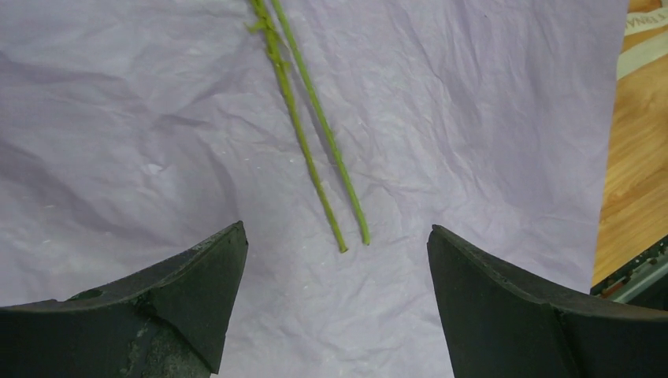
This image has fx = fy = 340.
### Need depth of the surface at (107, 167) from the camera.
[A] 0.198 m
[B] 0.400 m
A

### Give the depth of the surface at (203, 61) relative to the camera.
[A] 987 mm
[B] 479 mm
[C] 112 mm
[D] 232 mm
D

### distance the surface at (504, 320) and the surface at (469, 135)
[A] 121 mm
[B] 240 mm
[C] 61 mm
B

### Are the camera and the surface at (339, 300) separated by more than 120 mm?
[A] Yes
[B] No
A

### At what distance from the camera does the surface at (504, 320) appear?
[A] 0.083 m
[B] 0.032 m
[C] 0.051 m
A

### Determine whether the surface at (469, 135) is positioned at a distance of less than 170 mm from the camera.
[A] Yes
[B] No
B

